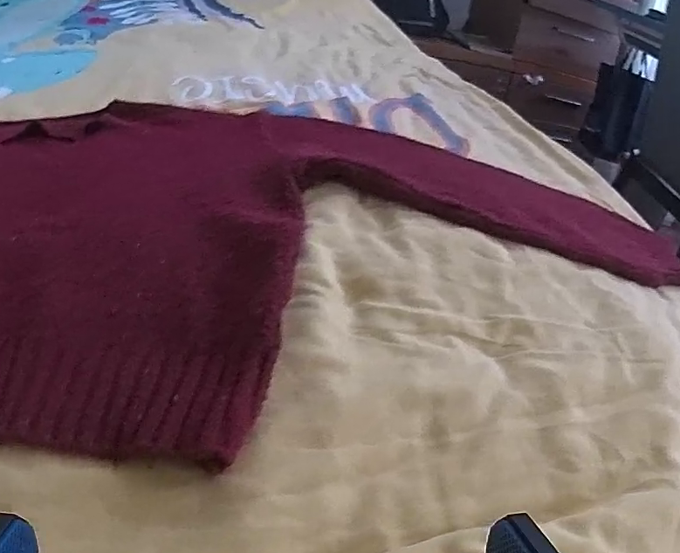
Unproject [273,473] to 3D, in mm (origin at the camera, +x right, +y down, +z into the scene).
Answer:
(-31, 95, 249)

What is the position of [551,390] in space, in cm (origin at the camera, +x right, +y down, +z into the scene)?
(13.8, 6.9, 32.6)

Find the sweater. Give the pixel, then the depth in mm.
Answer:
(14, 286), 314 mm

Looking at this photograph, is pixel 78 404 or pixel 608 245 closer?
pixel 78 404

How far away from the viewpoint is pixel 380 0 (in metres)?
1.620

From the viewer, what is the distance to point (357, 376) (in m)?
0.308

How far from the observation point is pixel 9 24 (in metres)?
1.071

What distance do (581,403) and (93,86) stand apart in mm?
701

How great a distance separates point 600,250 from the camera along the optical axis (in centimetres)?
46.3

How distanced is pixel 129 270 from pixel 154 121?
267mm

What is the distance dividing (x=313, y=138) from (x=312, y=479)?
1.240 feet

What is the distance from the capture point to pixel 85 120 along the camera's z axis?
534 mm

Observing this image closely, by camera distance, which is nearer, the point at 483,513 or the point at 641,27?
the point at 483,513

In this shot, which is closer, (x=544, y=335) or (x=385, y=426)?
(x=385, y=426)

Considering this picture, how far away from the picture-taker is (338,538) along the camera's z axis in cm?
22.8

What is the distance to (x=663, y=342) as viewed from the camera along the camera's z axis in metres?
0.386

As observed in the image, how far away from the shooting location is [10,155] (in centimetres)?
45.9

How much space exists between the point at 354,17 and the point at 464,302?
3.987 feet
